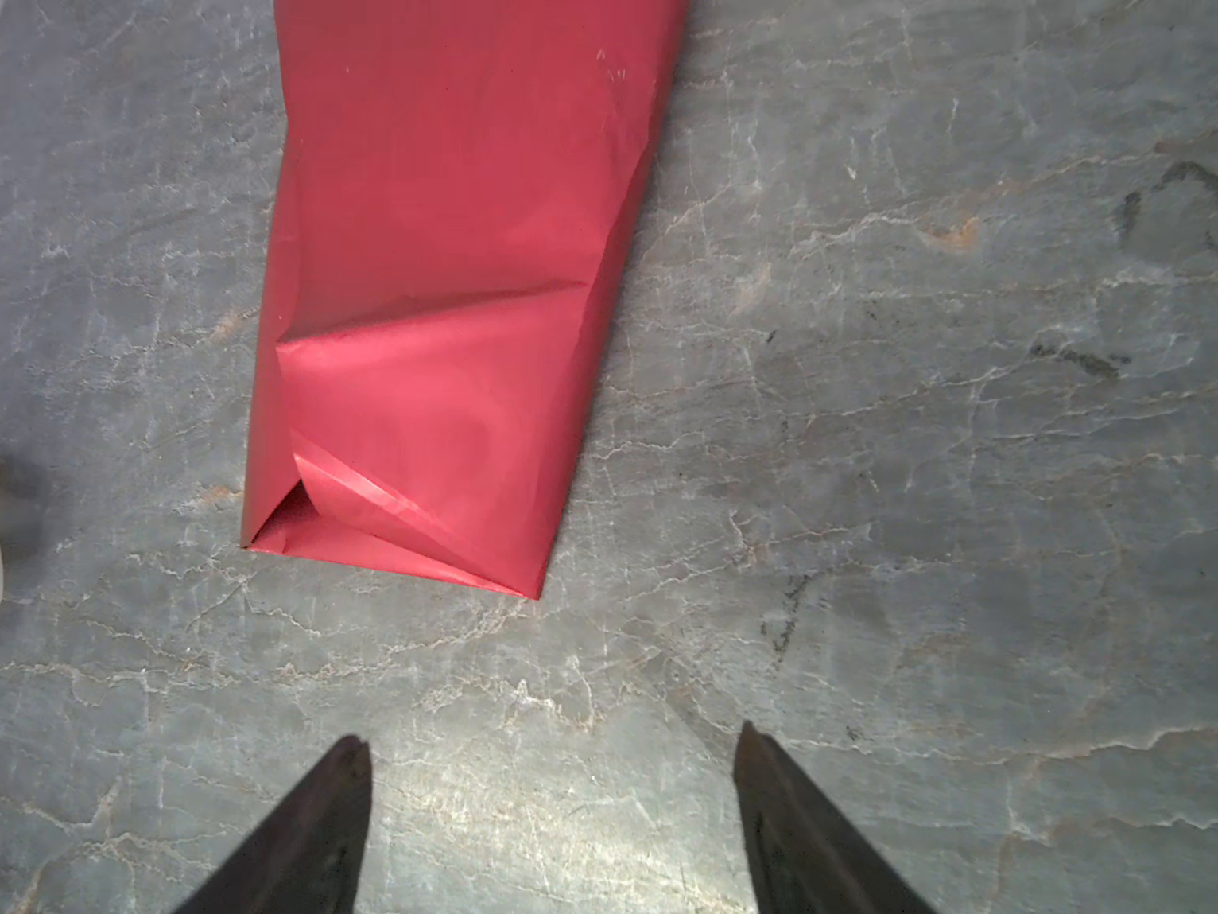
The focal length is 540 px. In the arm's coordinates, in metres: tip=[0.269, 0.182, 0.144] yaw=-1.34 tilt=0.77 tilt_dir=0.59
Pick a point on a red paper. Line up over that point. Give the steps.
Red paper: at (478, 114)
Where the gripper would land: (652, 672)
Offset right in the image ≈ -0.062 m
Offset up in the image ≈ 0.227 m
Image right, in the arm's axes = (cos(yaw), sin(yaw)) = (cos(-1.34), sin(-1.34)) = (0.229, -0.973)
Image up, in the arm's axes = (-sin(yaw), cos(yaw)) = (0.973, 0.229)
Move = offset right * image right + offset up * image up = -0.062 * (0.229, -0.973) + 0.227 * (0.973, 0.229) = (0.207, 0.112) m
New position = tip + move = (0.269, 0.182) + (0.207, 0.112) = (0.476, 0.294) m
Distance to move = sqrt(0.207^2 + 0.112^2) = 0.235 m
Lined up to begin with (within 0.02 m)? 0.235 >= 0.02, so no
